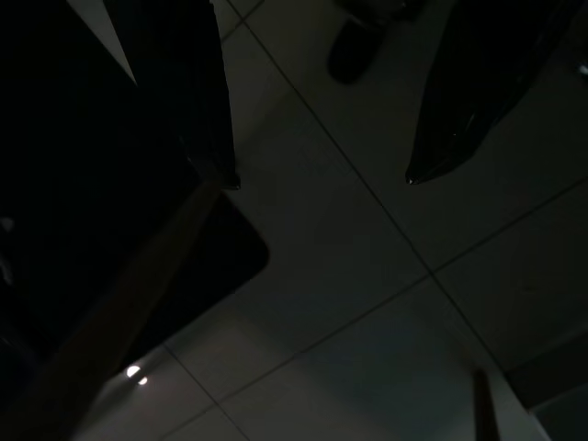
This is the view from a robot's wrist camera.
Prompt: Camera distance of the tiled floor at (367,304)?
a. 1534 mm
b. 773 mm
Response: b

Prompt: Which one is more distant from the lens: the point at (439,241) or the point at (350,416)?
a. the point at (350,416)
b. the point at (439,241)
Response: a

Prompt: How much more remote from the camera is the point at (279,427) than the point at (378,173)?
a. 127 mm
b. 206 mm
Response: b

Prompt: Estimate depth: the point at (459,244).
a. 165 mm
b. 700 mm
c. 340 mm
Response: b

